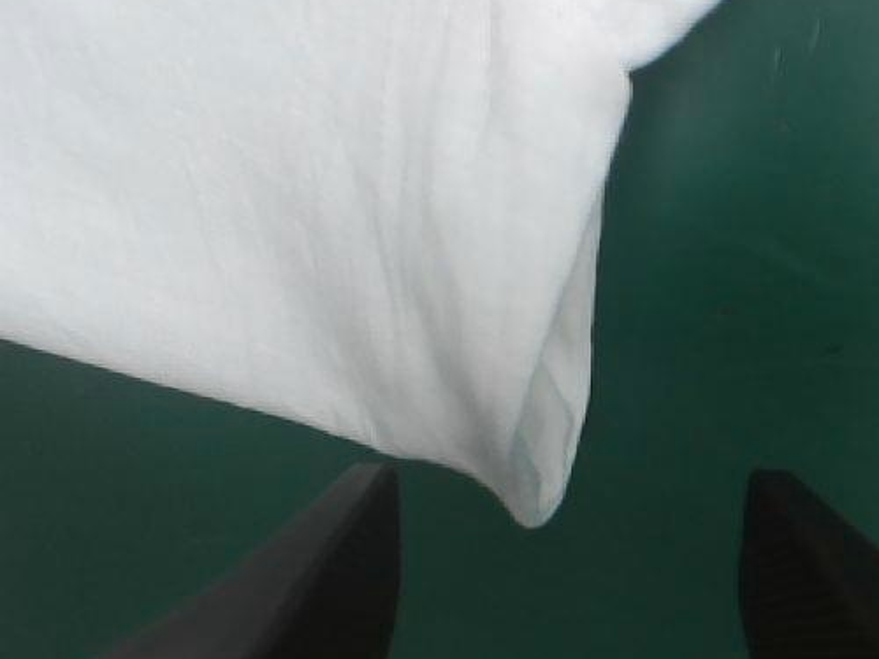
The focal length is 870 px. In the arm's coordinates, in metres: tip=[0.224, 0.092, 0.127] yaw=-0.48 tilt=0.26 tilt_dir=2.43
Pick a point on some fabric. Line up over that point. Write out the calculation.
Fabric: pixel (306, 150)
Going straight down, the gripper lands at: (632, 394)
Gap right in the image ≈ -0.062 m
Gap up in the image ≈ 0.045 m
Image right, in the arm's axes = (cos(yaw), sin(yaw)) = (cos(-0.48), sin(-0.48)) = (0.887, -0.462)
Image up, in the arm's axes = (-sin(yaw), cos(yaw)) = (0.462, 0.887)
Move = gap right × image right + gap up × image up = -0.062 × (0.887, -0.462) + 0.045 × (0.462, 0.887) = (-0.034, 0.069) m
New position = tip + move = (0.224, 0.092) + (-0.034, 0.069) = (0.190, 0.161) m
Distance to move = √((-0.034)² + 0.069²) = 0.077 m
Lined up already (within 0.02 m)? 0.077 ≥ 0.02, so no
